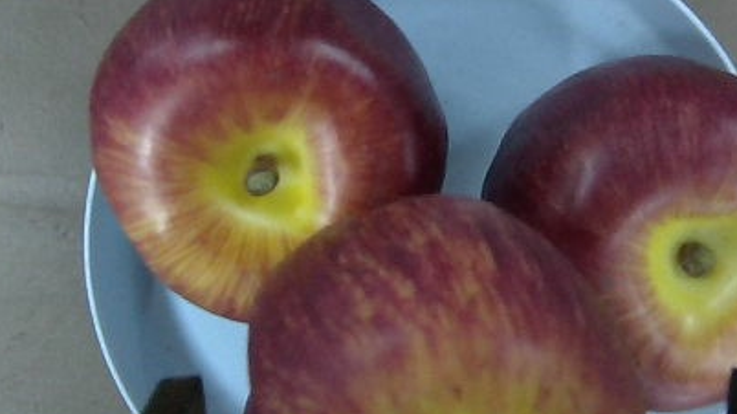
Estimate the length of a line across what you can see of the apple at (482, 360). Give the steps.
True size ≈ 5.7 cm
Endpoints: (250, 360), (626, 360)
Size in the image = 626 − 250 = 376 px
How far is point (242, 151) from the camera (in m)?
0.166
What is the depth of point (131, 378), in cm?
22.8
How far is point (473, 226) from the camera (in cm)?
13.3
